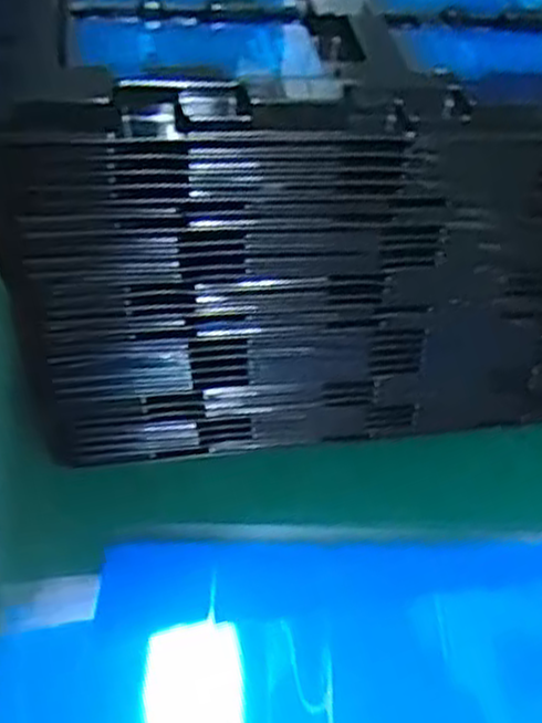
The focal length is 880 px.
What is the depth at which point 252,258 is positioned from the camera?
0.33 meters

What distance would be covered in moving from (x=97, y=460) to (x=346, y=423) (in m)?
0.11

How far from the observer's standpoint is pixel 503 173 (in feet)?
1.07

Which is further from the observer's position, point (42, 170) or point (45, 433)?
point (45, 433)

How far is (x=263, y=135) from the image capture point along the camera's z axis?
303mm

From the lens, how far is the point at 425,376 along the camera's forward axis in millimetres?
387

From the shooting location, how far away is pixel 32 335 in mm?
343

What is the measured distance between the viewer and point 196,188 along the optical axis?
312 mm

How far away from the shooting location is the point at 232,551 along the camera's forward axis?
355 millimetres

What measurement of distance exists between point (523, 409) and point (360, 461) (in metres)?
0.08

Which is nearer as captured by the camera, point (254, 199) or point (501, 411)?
point (254, 199)

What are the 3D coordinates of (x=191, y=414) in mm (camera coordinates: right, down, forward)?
(-33, 23, 380)

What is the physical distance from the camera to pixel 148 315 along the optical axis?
13.49 inches

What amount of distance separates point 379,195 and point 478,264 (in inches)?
2.18

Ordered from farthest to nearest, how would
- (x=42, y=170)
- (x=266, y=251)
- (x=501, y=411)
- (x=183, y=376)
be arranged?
(x=501, y=411), (x=183, y=376), (x=266, y=251), (x=42, y=170)

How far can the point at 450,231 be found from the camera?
0.34 meters

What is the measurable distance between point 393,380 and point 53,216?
15.7cm

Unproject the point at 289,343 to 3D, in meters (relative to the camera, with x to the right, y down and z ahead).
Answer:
(0.008, -0.007, 0.364)

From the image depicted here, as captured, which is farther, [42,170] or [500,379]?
[500,379]

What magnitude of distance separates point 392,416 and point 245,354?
0.08 meters

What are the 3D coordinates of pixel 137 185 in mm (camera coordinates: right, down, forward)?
(-44, -58, 309)

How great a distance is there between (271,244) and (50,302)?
0.08m

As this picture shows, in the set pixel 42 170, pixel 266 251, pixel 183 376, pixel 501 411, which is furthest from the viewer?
pixel 501 411
